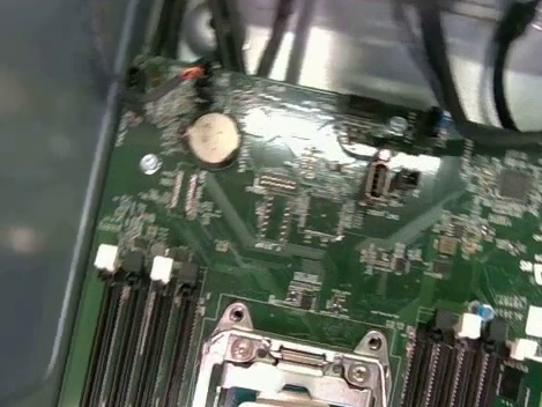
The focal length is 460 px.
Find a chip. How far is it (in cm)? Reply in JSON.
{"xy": [513, 182], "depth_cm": 18.6}
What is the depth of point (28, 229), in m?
0.139
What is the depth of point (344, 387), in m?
0.176
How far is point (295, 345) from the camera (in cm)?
17.8
